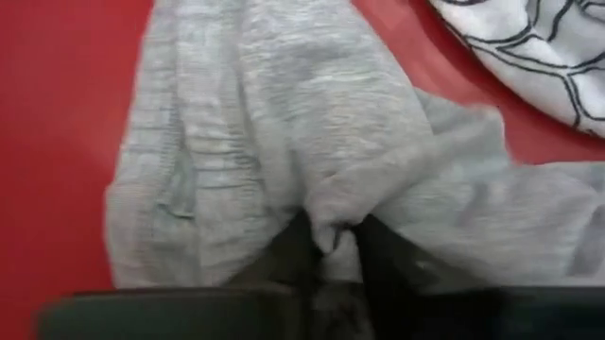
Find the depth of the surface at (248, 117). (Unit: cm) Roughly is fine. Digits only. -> 12
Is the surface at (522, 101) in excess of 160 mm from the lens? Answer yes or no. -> no
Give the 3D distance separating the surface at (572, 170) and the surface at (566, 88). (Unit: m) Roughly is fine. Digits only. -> 0.03
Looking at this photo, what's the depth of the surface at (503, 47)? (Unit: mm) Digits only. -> 115
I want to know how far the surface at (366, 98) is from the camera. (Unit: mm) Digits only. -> 112
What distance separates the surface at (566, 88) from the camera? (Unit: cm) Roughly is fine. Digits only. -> 11
